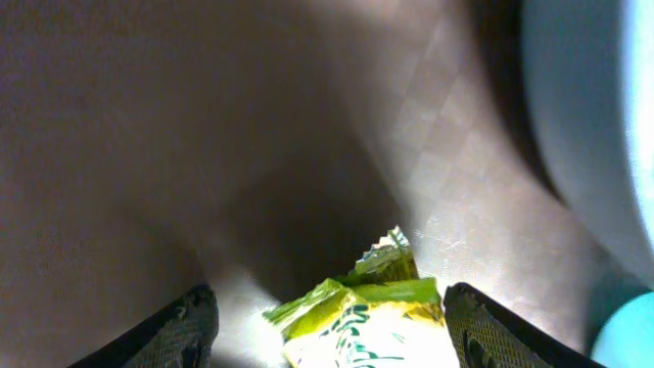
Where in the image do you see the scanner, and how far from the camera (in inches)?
I can't tell, because I don't see any scanner.
